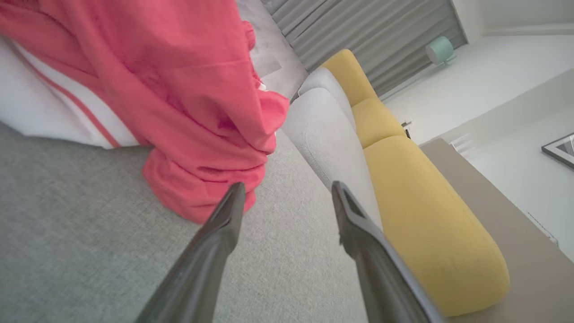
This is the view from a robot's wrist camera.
1. Checking: how far is the point at (361, 39) from the point at (484, 225) in mm?
2965 millimetres
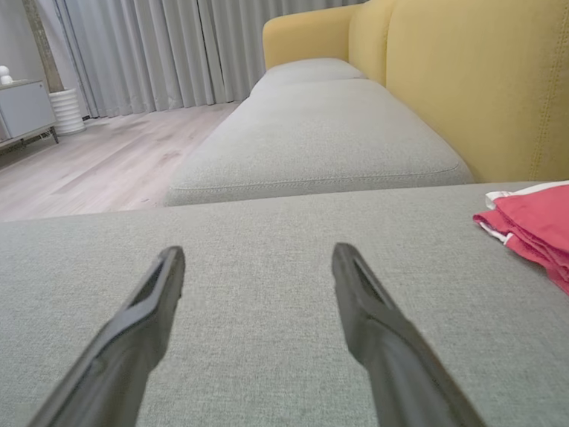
2. Checking: how far is the point at (440, 264) from the point at (495, 196) in mm?
108 millimetres
